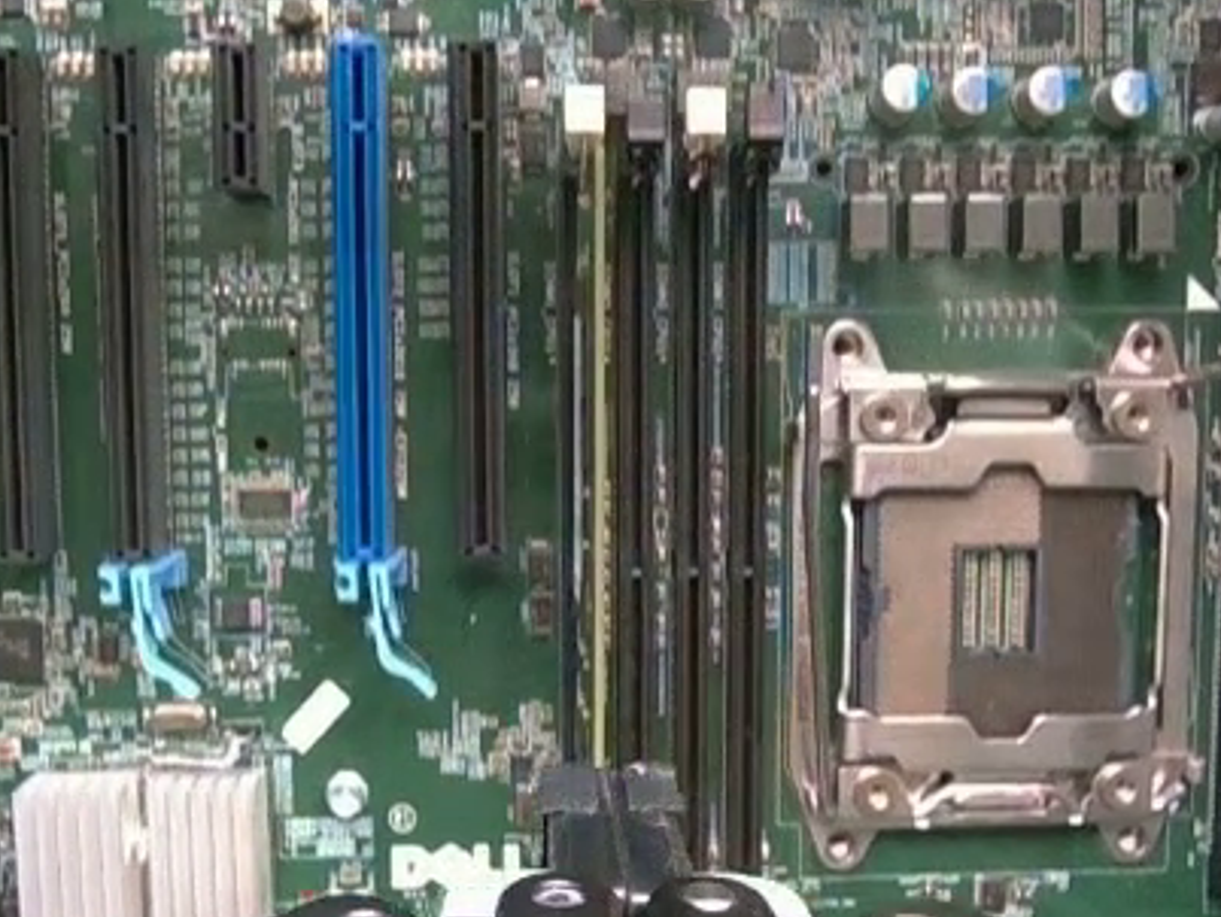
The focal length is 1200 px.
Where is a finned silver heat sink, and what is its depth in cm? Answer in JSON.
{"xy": [135, 876], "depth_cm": 21.9}
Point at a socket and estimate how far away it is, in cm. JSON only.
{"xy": [1012, 590], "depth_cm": 22.3}
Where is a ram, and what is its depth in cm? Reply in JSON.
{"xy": [596, 432], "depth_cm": 22.0}
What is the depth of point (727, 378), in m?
0.22
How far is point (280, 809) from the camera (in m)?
0.23
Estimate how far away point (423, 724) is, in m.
0.23
